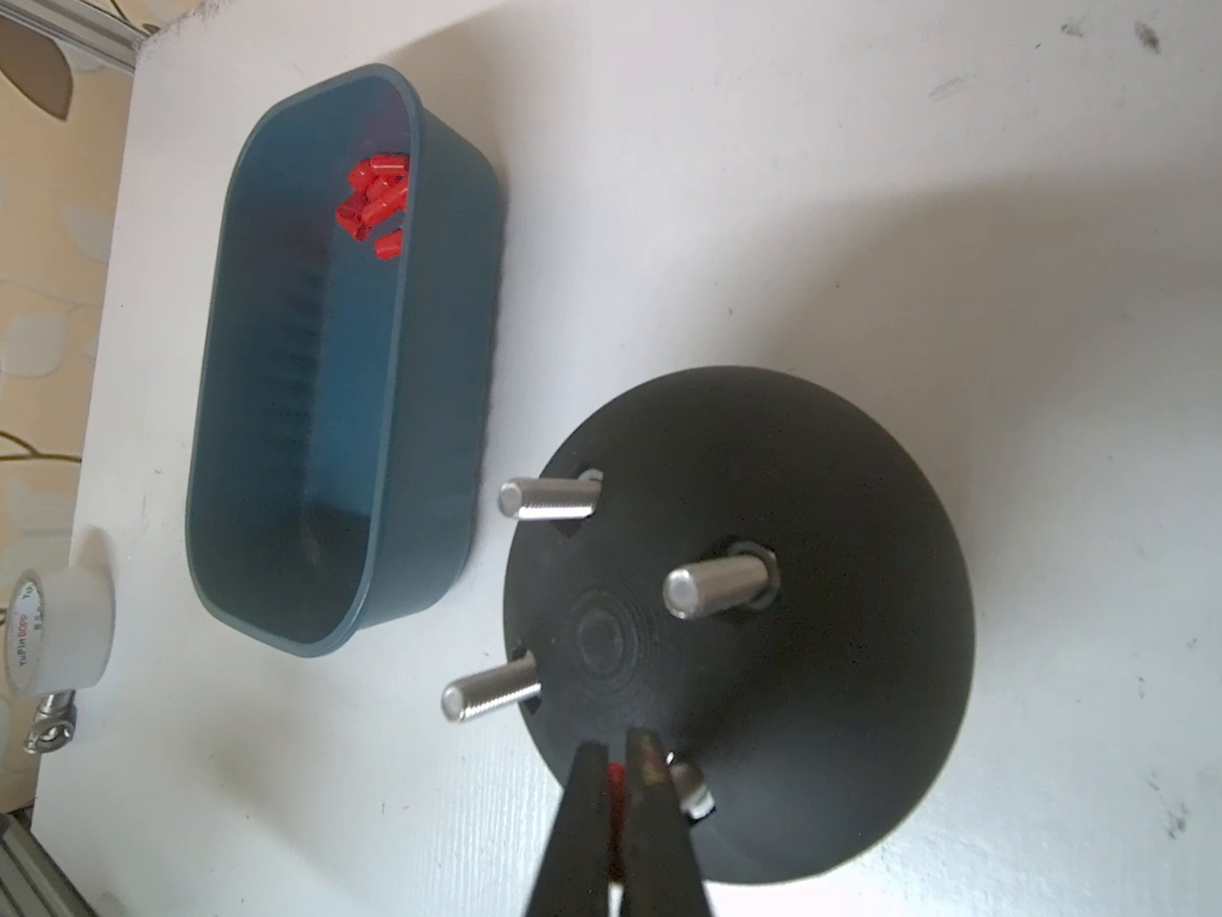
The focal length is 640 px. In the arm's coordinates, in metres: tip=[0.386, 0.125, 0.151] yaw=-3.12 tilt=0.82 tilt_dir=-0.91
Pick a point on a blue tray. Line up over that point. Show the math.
Blue tray: at (351, 342)
Where the gripper would land: (692, 731)
Error right in the picture ≈ -0.275 m
Error up in the picture ≈ 0.135 m
Picture right, in the arm's axes = (cos(yaw), sin(yaw)) = (cos(-3.12), sin(-3.12)) = (-1.000, -0.022)
Picture up, in the arm's axes = (-sin(yaw), cos(yaw)) = (0.022, -1.000)
Move = error right × picture right + error up × picture up = -0.275 × (-1.000, -0.022) + 0.135 × (0.022, -1.000) = (0.278, -0.129) m
New position = tip + move = (0.386, 0.125) + (0.278, -0.129) = (0.664, -0.004) m
Distance to move = √(0.278² + (-0.129)²) = 0.306 m
Lined up before moving (within 0.02 m)? 0.306 ≥ 0.02, so no
